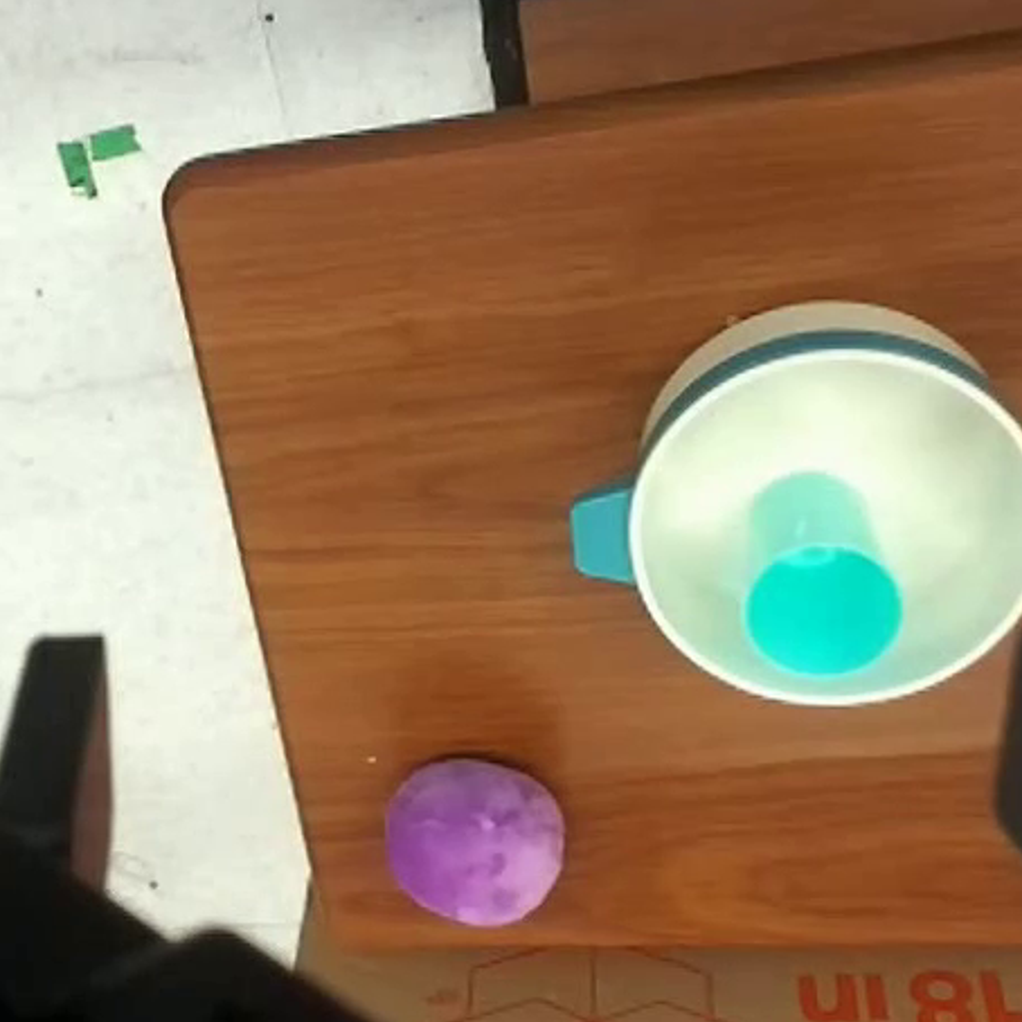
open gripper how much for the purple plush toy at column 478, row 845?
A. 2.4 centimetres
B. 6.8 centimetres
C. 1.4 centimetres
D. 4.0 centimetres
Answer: B
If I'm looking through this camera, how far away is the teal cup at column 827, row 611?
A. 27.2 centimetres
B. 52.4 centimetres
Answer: B
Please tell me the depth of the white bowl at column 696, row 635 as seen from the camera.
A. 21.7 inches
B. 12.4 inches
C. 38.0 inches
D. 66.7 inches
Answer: A
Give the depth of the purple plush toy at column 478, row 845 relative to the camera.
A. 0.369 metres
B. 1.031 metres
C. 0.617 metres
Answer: C
